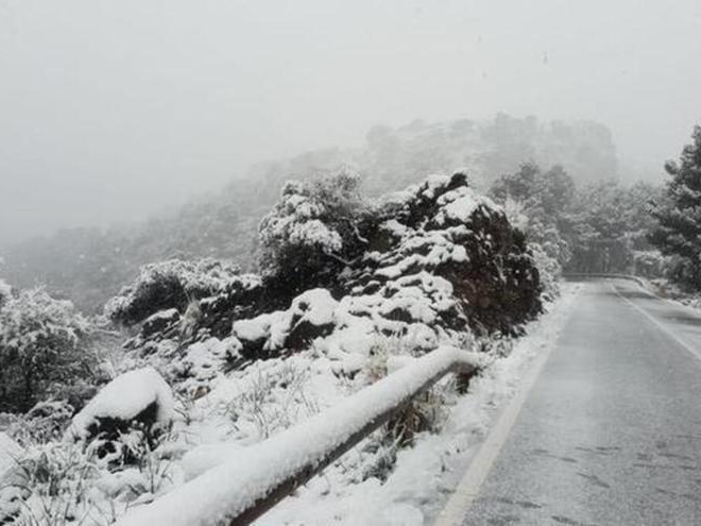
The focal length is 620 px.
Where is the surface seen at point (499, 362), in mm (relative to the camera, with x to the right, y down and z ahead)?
(2324, 1555, 9656)

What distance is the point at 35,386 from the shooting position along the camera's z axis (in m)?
13.7

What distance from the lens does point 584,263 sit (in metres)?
79.3

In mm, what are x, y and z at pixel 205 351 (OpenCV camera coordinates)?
(-2875, 1749, 12323)

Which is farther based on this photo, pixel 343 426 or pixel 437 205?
pixel 437 205

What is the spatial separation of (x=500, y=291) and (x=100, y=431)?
1035 cm

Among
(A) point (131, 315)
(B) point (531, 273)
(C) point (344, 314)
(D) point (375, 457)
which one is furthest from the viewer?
(A) point (131, 315)

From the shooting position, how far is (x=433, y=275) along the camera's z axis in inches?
469

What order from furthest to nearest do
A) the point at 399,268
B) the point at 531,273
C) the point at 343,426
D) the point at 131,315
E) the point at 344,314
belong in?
1. the point at 131,315
2. the point at 531,273
3. the point at 399,268
4. the point at 344,314
5. the point at 343,426

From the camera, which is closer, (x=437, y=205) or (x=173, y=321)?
(x=437, y=205)

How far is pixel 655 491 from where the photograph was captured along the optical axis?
4130 millimetres

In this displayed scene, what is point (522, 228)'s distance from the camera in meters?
19.3

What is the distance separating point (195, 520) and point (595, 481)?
3173mm

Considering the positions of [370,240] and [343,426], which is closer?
[343,426]

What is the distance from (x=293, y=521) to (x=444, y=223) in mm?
10668

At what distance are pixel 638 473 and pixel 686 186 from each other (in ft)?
114

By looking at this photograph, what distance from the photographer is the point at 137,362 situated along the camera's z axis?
1456cm

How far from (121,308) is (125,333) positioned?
946 mm

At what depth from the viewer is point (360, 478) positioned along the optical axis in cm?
440

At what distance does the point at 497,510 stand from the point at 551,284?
25.8 metres

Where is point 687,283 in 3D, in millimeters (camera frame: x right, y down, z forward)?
(20326, 1217, 37336)

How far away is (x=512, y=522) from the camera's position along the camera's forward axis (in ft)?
11.9

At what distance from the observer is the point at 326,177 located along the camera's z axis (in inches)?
549
